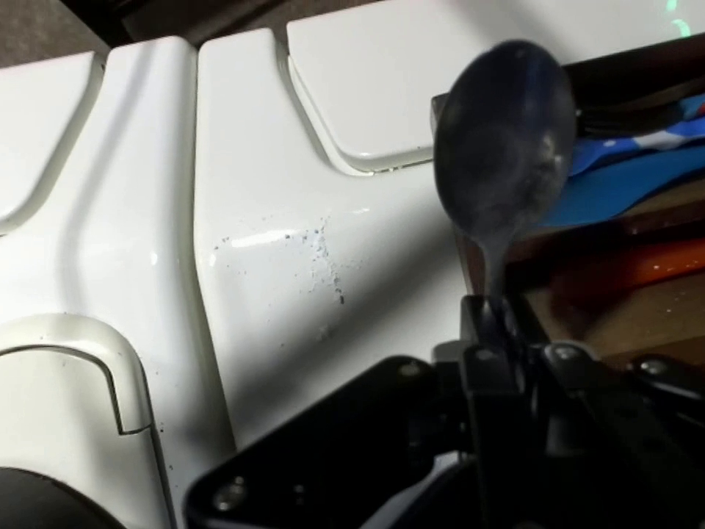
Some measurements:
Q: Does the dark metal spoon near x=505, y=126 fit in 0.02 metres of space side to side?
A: No
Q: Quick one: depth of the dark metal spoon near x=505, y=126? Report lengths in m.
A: 0.141 metres
